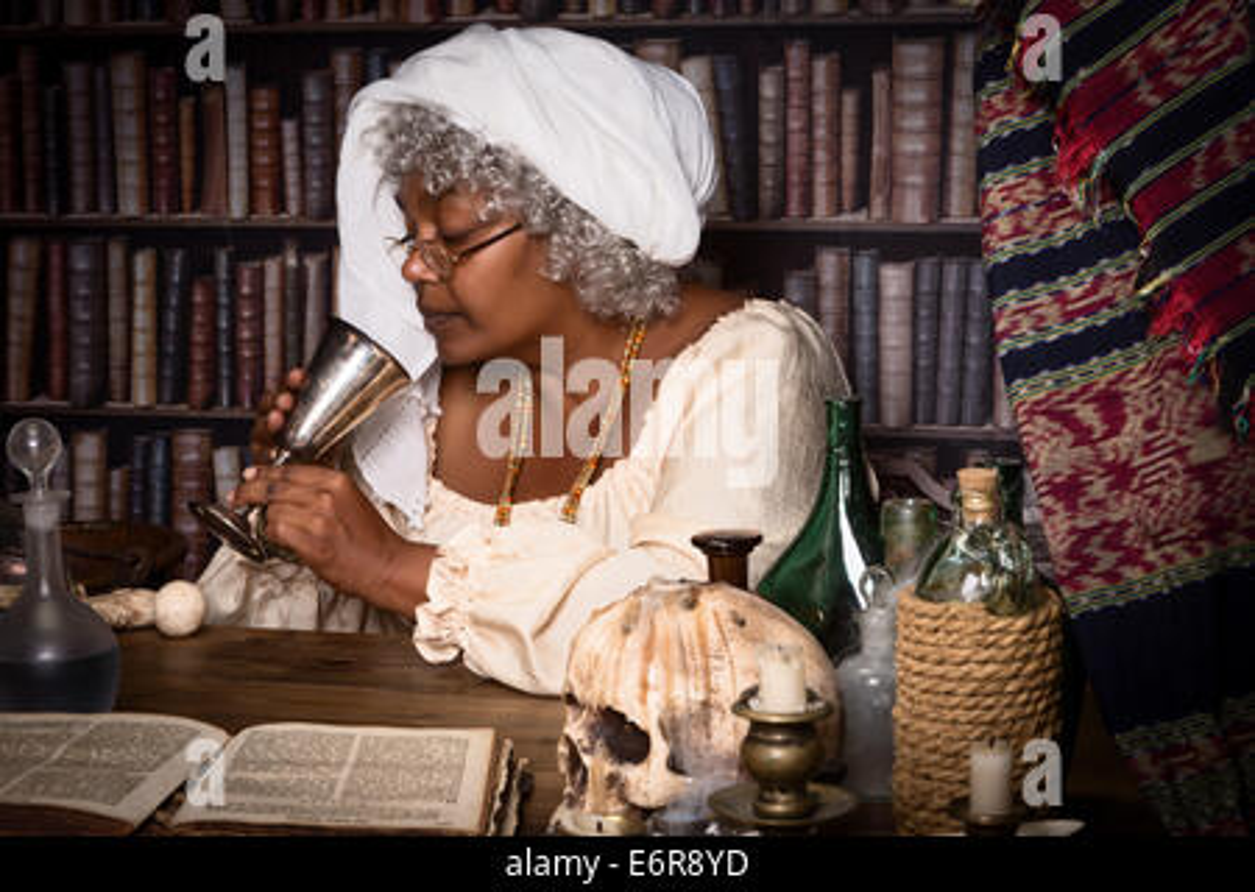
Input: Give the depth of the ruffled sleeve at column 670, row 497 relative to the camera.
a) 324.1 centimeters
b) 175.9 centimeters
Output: b) 175.9 centimeters
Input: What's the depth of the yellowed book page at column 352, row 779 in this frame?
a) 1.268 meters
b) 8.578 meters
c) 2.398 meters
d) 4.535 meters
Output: a) 1.268 meters
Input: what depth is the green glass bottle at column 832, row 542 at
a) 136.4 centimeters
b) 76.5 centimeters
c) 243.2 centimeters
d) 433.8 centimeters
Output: a) 136.4 centimeters
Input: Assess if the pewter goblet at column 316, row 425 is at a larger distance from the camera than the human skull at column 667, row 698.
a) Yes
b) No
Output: a) Yes
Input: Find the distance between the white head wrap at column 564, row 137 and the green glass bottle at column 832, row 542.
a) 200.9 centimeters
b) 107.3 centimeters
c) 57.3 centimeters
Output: c) 57.3 centimeters
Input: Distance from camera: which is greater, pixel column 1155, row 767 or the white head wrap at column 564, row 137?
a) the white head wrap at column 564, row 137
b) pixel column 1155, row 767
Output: a) the white head wrap at column 564, row 137
